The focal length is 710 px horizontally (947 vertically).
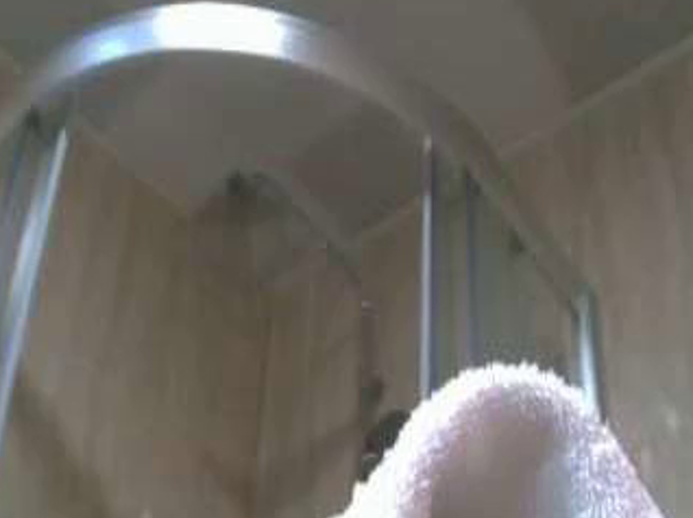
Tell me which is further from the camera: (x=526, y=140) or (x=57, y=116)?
(x=526, y=140)

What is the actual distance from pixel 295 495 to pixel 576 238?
2.523ft

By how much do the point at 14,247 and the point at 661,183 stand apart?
1.106 m

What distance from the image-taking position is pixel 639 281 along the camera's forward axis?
1.293m

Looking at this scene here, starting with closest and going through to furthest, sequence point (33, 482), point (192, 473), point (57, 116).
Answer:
point (57, 116) < point (33, 482) < point (192, 473)

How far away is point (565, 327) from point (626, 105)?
0.397 meters

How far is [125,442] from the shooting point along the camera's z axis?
1499mm

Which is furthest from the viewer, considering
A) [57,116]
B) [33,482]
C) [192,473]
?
[192,473]

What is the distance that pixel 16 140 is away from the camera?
1093 millimetres

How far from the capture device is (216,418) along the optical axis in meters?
1.720

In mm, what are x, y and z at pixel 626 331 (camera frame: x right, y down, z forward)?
(498, 101, 1274)

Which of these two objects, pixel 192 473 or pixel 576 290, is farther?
pixel 192 473

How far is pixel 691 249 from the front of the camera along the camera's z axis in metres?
1.252

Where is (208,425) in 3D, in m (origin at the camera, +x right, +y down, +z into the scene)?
(-0.339, 0.305, 1.689)

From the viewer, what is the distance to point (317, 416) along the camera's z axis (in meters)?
1.708

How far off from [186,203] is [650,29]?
107.0 centimetres

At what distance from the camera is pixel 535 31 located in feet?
4.601

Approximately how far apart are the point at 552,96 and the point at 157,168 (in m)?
0.895

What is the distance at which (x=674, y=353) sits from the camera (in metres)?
1.199

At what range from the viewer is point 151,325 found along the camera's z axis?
1.639 metres

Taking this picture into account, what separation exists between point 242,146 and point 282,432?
0.539 m

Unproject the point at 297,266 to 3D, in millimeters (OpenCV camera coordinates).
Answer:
(-137, 21, 1925)
